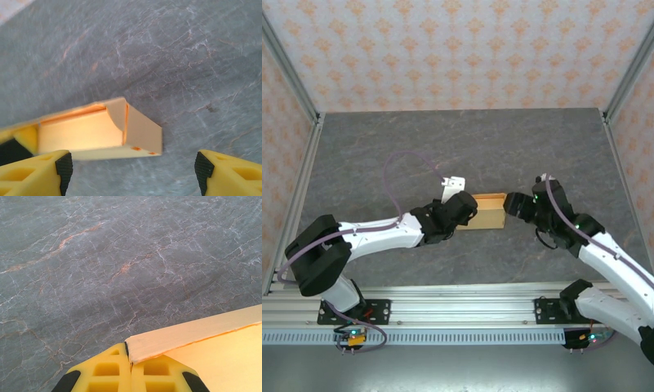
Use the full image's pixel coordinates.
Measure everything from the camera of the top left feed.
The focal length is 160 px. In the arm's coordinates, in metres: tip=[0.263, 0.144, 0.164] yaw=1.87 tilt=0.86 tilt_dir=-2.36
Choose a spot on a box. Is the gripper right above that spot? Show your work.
Box: at (102, 131)
Spot straight below the gripper: (184, 148)
Gap right in the picture ~ -0.058 m
Gap up in the picture ~ 0.020 m
Picture right, in the arm's axes = (cos(yaw), sin(yaw)) = (cos(1.87), sin(1.87)) = (-0.295, 0.956)
Picture up, in the arm's axes = (-sin(yaw), cos(yaw)) = (-0.956, -0.295)
Move = gap right * picture right + gap up * picture up = -0.058 * (-0.295, 0.956) + 0.020 * (-0.956, -0.295) = (-0.002, -0.061) m
Goal = tip + move = (0.263, 0.144) + (-0.002, -0.061) = (0.261, 0.083) m
Length of the move = sqrt((-0.002)**2 + (-0.061)**2) = 0.061 m
Lined up (within 0.02 m)? 0.061 >= 0.02, so no
